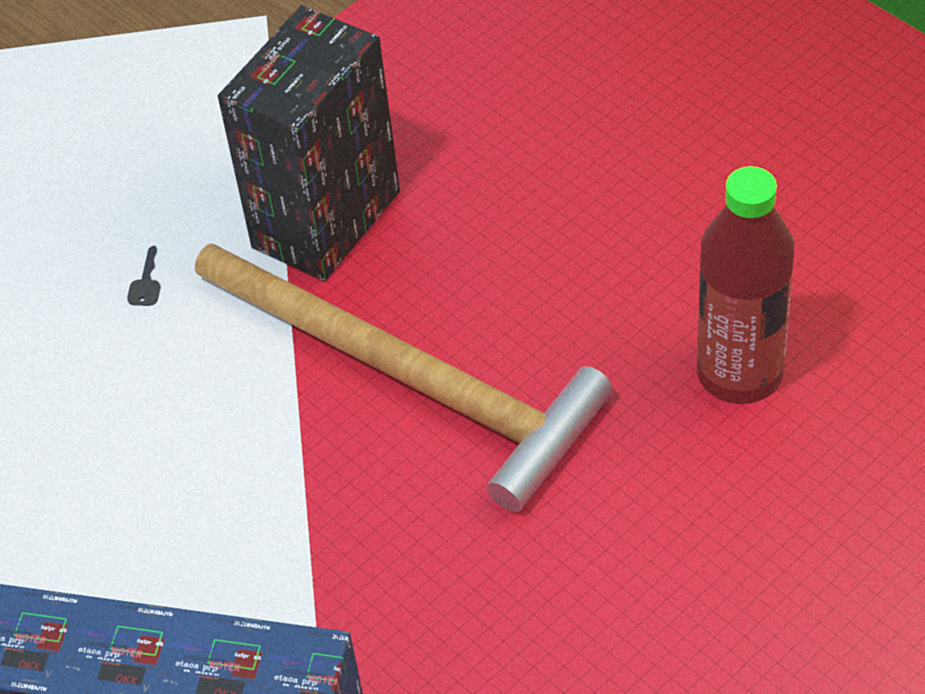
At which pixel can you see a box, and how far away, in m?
(312, 141), 1.401 m

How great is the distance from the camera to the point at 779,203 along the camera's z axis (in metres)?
1.518

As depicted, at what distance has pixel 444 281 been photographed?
149.5cm

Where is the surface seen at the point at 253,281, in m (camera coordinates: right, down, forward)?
(-0.145, -0.046, 1.473)

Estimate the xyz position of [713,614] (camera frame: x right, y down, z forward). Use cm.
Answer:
(15.6, 16.6, 131.6)

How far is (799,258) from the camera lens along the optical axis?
1.486 metres

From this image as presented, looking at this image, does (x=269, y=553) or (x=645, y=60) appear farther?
(x=645, y=60)

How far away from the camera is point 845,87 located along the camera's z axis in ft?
5.198

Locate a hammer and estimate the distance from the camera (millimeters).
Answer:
(427, 375), 1414 millimeters

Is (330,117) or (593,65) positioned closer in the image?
(330,117)

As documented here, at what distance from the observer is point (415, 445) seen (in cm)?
141.0

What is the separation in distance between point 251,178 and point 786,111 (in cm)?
40.8

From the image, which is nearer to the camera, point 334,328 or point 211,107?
point 334,328

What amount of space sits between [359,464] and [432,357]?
0.088 metres

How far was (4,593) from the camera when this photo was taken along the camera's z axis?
1172 millimetres

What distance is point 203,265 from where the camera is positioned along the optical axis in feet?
4.888

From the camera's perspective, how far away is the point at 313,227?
1454 millimetres

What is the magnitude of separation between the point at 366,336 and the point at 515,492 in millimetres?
163

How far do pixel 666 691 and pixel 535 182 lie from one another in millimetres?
426
